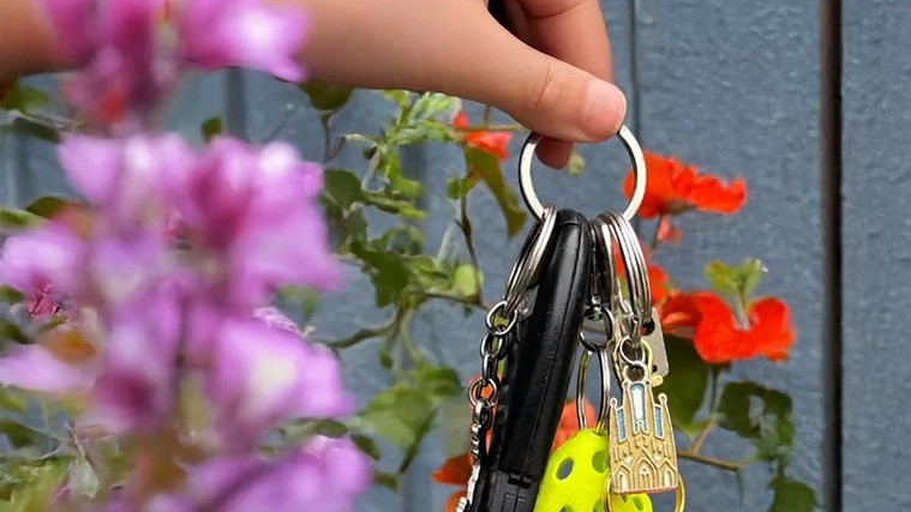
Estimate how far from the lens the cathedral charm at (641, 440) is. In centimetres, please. I'd say 39.4 cm.
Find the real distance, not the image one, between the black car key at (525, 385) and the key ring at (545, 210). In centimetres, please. Roughly 4.0 cm in a straight line.
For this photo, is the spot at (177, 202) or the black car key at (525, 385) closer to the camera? The spot at (177, 202) is closer to the camera.
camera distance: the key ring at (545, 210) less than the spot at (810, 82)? Yes
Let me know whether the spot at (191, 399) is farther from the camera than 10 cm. Yes
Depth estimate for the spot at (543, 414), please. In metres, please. It's 0.394 m away.
